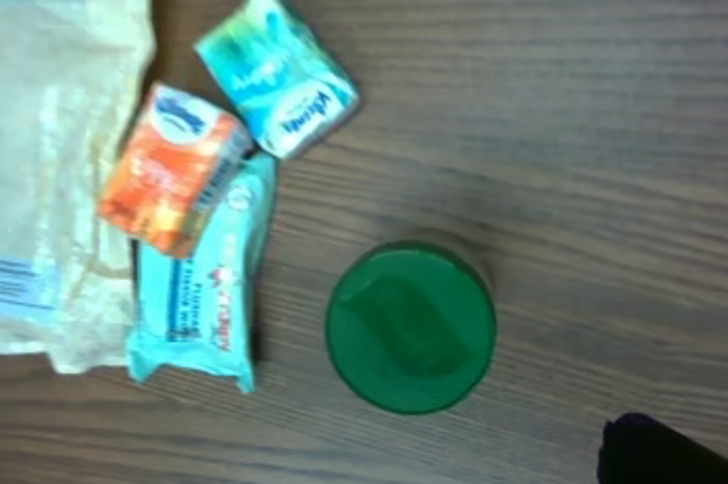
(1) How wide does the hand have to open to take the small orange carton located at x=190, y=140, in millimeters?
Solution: ~53 mm
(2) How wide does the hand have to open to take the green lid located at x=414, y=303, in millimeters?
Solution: ~64 mm
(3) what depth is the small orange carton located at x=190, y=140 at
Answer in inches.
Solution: ~12.9 in
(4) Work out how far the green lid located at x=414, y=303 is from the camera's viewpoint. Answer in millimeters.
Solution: ~257 mm
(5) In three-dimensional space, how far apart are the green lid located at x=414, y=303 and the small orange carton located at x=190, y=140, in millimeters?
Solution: ~136 mm
